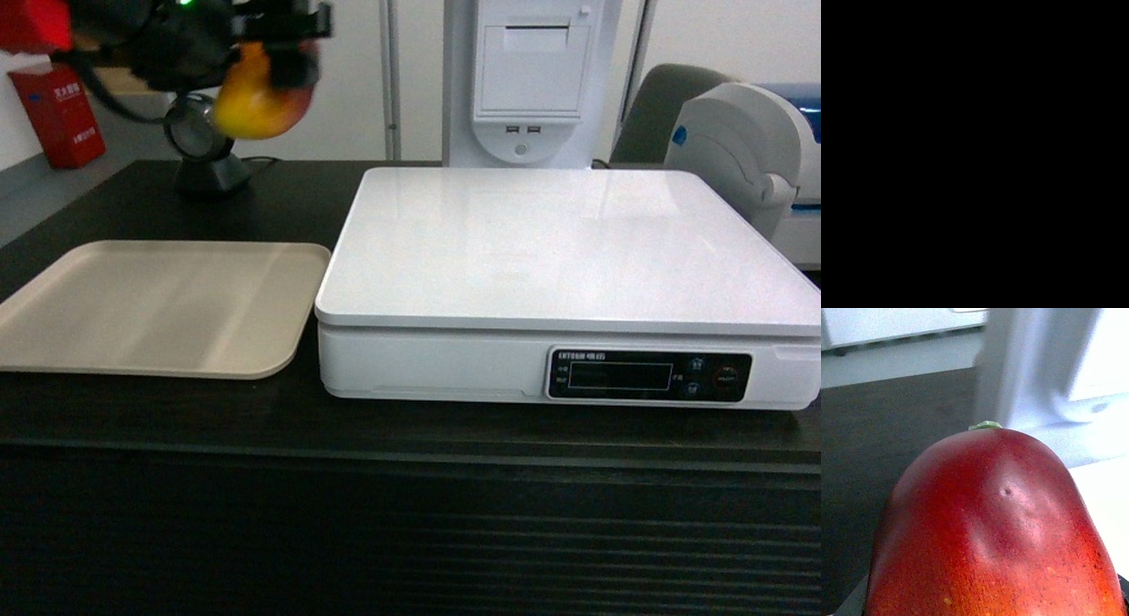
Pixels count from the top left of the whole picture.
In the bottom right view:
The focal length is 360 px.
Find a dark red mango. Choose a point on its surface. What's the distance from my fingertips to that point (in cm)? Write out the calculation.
Where the fingertips would meet: at (989, 579), depth: about 10.0 cm
Dark red mango: at (999, 580), depth: about 6.9 cm
Forward = object depth - fingertip depth = 6.9 - 10.0 = -3.1 cm
Right of the fingertips: about -0.1 cm
Down from the fingertips: about -0.7 cm
Straight-line distance = sqrt(forward^2 + right^2 + down^2) = sqrt((-3.1)^2 + (-0.1)^2 + (-0.7)^2) = 3.2 cm
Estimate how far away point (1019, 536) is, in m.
0.073
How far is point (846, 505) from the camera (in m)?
0.422
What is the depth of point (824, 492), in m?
0.430
